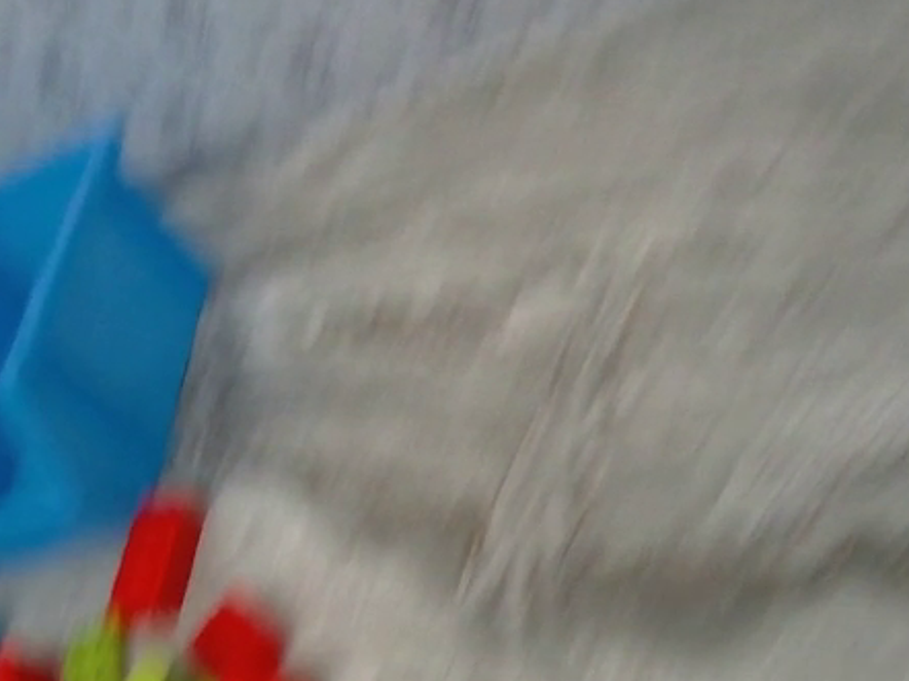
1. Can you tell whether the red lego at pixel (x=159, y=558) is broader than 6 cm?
no
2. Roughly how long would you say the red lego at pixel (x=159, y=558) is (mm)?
64
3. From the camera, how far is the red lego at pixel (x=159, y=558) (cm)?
40.0
